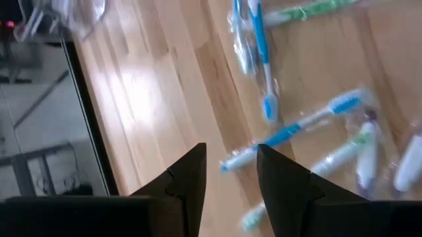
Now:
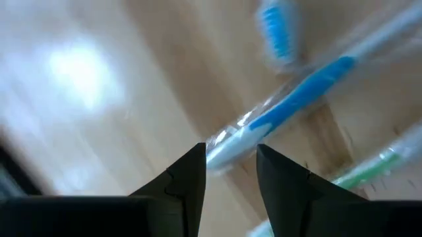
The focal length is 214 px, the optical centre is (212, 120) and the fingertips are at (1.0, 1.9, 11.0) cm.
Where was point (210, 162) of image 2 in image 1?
[228, 165]
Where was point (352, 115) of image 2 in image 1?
[301, 150]
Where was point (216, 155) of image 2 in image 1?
[233, 161]
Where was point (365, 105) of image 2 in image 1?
[306, 147]
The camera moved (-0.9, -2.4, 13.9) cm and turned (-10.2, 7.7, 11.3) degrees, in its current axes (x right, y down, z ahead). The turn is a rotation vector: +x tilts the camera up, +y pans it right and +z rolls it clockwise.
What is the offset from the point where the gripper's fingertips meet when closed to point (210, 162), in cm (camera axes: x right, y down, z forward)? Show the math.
In image 1: (228, 165)
Lens distortion: small
Corrected for the turn = (228, 165) rotated by (10.2, -7.7, -11.3) degrees = (204, 125)
Parallax in y = 125 − 162 = -37 px
Pixels from centre = 125 − 120 = 5 px
Depth = (focal length × move down − pixels from centre × move ahead) / parallax = (214 × (-2.4) − 5 × 13.9) / (-37) = (-513.6 − 69.5) / (-37) = -583.1 / (-37) = 15.8 cm
Right of the camera = (x − centre x) × depth / focal length = (210 − 212) × 15.8 / 214 = -0.1 cm
Down from the camera = (y − centre y) × depth / focal length = (162 − 120) × 15.8 / 214 = 3.1 cm
Offset = (right, down, depth) − fingertips = (-0.1, 3.1, 15.8) − (1.0, 1.9, 11.0) = (-1.1, 1.2, 4.8) cm
Between the fingers? no
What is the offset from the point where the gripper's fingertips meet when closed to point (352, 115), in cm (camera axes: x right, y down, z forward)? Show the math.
In image 1: (301, 150)
Lens distortion: small
Corrected for the turn = (301, 150) rotated by (10.2, -7.7, -11.3) degrees = (269, 97)
Parallax in x = 269 − 352 = -83 px
Pixels from centre = 269 − 212 = 57 px
Depth = (focal length × move right − pixels from centre × move ahead) / parallax = (214 × (-0.9) − 57 × 13.9) / (-83) = (-192.6 − 792.3) / (-83) = -984.9 / (-83) = 11.9 cm
Right of the camera = (x − centre x) × depth / focal length = (352 − 212) × 11.9 / 214 = 7.8 cm
Down from the camera = (y − centre y) × depth / focal length = (115 − 120) × 11.9 / 214 = -0.3 cm
Offset = (right, down, depth) − fingertips = (7.8, -0.3, 11.9) − (1.0, 1.9, 11.0) = (6.8, -2.2, 0.9) cm
Between the fingers? no
